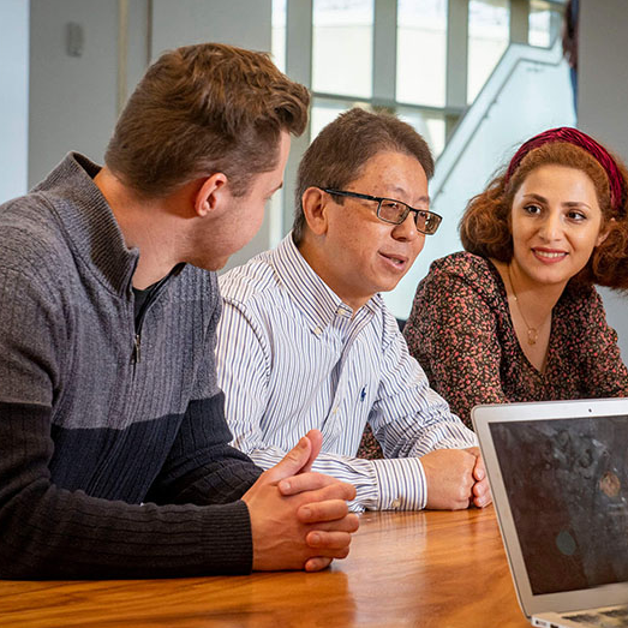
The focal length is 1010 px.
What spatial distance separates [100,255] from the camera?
4.01ft

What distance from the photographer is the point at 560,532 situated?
0.88 meters

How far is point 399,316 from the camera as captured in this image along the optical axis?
4.69 m

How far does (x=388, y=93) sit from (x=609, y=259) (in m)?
2.24

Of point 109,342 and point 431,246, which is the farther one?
point 431,246

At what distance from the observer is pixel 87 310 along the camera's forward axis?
1.20 meters

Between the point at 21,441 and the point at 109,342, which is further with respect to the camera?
the point at 109,342

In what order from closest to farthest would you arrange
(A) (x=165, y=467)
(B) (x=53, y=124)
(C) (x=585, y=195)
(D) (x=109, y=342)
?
(D) (x=109, y=342) < (A) (x=165, y=467) < (C) (x=585, y=195) < (B) (x=53, y=124)

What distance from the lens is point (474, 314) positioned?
2323 mm

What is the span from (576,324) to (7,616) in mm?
1940

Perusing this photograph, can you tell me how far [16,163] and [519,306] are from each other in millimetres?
1786

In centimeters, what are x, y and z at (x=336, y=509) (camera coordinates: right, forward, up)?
(3, 114, -22)

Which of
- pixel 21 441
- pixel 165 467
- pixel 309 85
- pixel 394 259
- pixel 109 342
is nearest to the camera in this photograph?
pixel 21 441

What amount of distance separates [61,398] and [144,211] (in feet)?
0.87

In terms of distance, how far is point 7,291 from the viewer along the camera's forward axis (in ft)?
3.55

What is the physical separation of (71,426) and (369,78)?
141 inches

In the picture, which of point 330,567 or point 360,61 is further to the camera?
point 360,61

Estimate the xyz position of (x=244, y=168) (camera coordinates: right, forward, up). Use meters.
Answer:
(-0.09, 1.32, 0.19)

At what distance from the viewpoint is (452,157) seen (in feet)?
15.7

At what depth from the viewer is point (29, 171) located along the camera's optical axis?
3.60 metres

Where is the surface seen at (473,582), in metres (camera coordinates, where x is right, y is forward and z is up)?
(0.16, 1.04, -0.28)

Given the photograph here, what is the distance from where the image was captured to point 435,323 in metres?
2.34

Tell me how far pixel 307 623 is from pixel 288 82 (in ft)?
2.44
